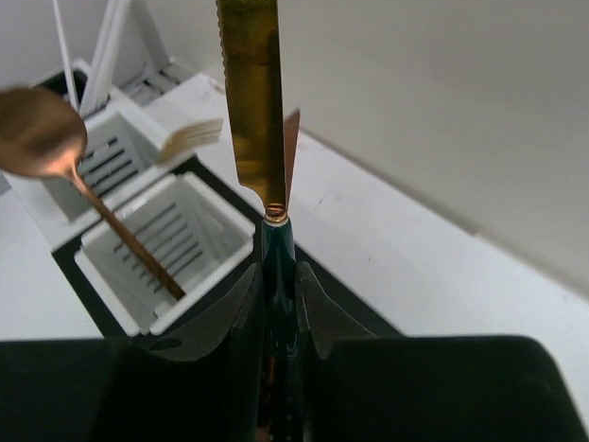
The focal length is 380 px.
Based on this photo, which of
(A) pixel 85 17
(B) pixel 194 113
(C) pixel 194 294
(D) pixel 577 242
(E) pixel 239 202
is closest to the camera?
(C) pixel 194 294

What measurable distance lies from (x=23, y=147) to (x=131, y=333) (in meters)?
0.109

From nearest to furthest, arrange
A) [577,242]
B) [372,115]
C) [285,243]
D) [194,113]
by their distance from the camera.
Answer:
[285,243]
[577,242]
[372,115]
[194,113]

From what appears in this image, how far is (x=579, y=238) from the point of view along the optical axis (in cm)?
27.7

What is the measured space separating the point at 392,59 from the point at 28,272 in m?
0.394

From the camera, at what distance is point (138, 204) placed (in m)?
0.233

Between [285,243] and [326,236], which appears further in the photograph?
[326,236]

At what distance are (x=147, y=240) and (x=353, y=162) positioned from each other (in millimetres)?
241

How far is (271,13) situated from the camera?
3.60 inches

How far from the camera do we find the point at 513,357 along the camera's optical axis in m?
0.032

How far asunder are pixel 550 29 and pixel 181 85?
1.471 feet

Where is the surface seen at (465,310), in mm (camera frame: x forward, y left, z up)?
(308, -142, -75)

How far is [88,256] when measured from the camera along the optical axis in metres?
0.218

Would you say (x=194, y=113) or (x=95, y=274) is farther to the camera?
(x=194, y=113)

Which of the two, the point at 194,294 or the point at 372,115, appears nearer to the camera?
the point at 194,294

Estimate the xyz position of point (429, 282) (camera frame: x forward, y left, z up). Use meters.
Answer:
(0.325, -0.118, -0.054)

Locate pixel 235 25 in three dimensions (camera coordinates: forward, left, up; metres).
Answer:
(0.094, 0.015, 0.049)

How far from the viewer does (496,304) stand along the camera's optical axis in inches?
12.15

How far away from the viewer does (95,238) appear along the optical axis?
0.725 ft

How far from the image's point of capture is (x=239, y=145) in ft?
0.386

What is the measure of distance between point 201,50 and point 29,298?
0.362 m

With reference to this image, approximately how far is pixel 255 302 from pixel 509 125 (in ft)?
0.783

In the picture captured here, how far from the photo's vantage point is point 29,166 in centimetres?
19.1
